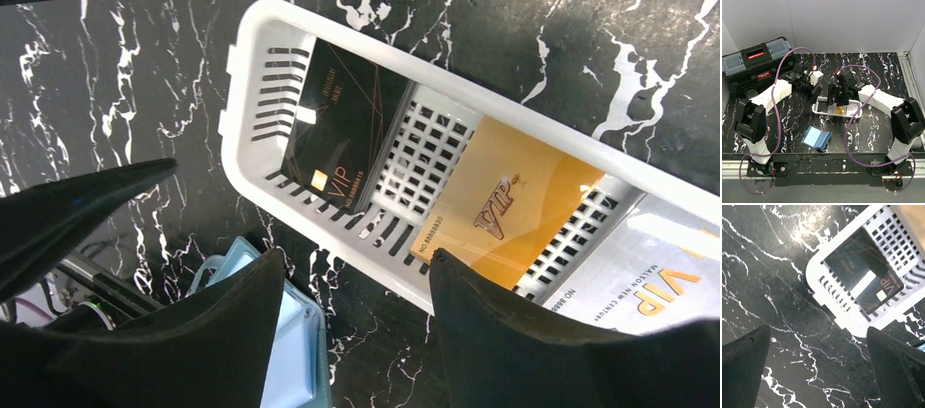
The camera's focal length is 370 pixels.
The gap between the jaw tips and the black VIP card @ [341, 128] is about 8.0 centimeters.
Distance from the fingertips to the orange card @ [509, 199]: 7.7 centimeters.
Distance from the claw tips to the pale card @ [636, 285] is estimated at 12.6 centimeters.
